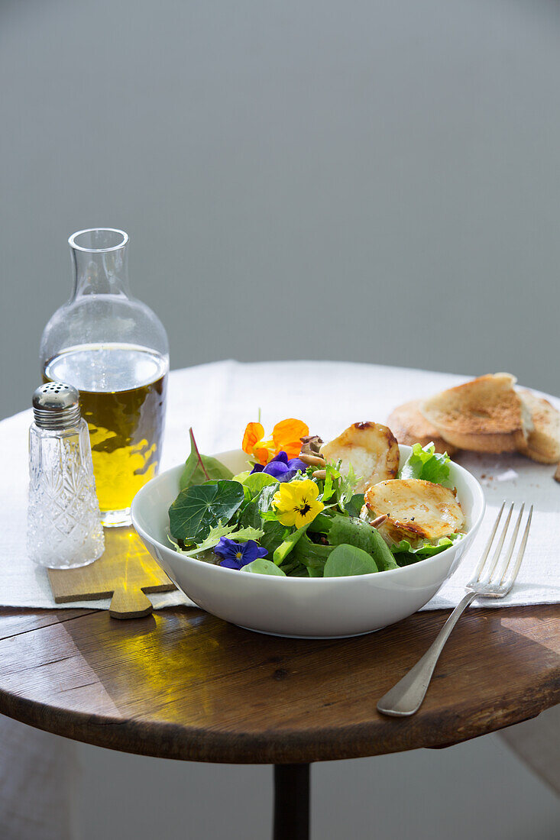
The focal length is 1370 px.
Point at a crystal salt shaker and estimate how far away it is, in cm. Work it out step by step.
Pixel: (62, 483)
Edges: (56, 382), (67, 567)
Apparent span = sqrt((67 - 56)^2 + (567 - 382)^2) = 185 px
Actual span: about 11.9 cm
Depth = focal length * actual span / apparent span = 1370 * 11.9 / 185 = 88.1 cm
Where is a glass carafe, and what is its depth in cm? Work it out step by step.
Pixel: (111, 369)
Edges: (91, 230), (128, 522)
Apparent span = sqrt((128 - 91)^2 + (522 - 230)^2) = 294 px
Actual span: about 20.6 cm
Depth = focal length * actual span / apparent span = 1370 * 20.6 / 294 = 96.0 cm
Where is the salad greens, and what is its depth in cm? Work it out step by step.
Pixel: (292, 517)
Edges: (169, 512), (459, 534)
Apparent span = sqrt((459 - 169)^2 + (534 - 512)^2) = 291 px
Actual span: about 17.0 cm
Depth = focal length * actual span / apparent span = 1370 * 17.0 / 291 = 80.0 cm
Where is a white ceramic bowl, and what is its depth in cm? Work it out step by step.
Pixel: (300, 595)
Edges: (151, 554), (441, 582)
Apparent span = sqrt((441 - 151)^2 + (582 - 554)^2) = 291 px
Actual span: about 16.3 cm
Depth = focal length * actual span / apparent span = 1370 * 16.3 / 291 = 76.7 cm
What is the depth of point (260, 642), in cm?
79.7
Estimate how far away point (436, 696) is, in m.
0.75
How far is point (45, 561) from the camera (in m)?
0.88
